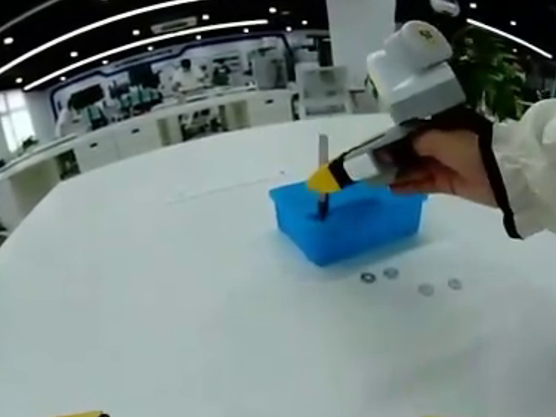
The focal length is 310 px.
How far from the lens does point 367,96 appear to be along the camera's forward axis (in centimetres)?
274.2

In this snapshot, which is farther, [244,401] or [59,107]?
[59,107]

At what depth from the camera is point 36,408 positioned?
17.3 centimetres

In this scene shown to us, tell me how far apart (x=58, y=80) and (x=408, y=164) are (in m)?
6.499

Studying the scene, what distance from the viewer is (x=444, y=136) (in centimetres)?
21.0

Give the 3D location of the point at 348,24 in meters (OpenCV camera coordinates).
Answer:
(0.796, -2.142, 3.069)

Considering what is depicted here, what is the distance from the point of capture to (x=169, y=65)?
4.819 m

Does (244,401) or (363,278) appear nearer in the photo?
(244,401)

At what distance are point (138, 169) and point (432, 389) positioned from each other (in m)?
0.866

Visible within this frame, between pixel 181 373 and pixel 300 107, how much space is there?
278.0 centimetres

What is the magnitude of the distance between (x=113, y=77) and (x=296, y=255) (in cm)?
574.0

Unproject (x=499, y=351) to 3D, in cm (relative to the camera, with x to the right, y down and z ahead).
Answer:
(19.0, 10.8, 19.4)

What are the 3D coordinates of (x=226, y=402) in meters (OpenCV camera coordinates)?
(-0.036, 0.138, 0.190)

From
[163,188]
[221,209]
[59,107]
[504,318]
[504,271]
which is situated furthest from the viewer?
[59,107]

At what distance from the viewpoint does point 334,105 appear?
108.62 inches

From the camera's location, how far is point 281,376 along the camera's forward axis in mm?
208

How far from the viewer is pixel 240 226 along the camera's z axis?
429 millimetres

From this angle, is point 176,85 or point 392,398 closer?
point 392,398

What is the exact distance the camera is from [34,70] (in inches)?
165.33

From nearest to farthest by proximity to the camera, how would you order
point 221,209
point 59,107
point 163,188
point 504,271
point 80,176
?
point 504,271 → point 221,209 → point 163,188 → point 80,176 → point 59,107

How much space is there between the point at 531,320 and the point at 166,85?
559.4 cm

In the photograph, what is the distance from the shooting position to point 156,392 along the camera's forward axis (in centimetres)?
19.9

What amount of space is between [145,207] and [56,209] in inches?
13.62
